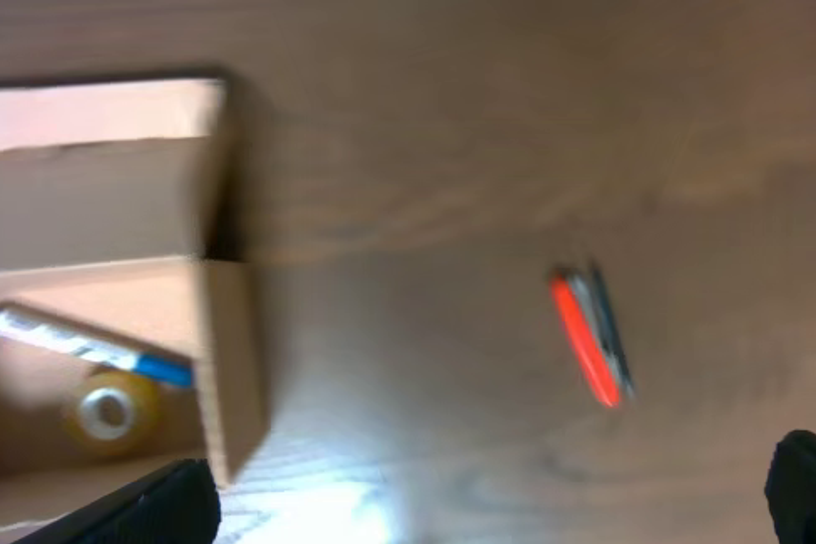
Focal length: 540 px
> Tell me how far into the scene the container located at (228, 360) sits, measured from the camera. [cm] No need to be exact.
34 centimeters
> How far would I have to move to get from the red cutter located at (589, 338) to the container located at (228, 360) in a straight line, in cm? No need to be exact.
26 centimeters
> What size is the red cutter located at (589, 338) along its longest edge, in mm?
117 millimeters
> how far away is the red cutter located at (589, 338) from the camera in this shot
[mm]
419 millimeters
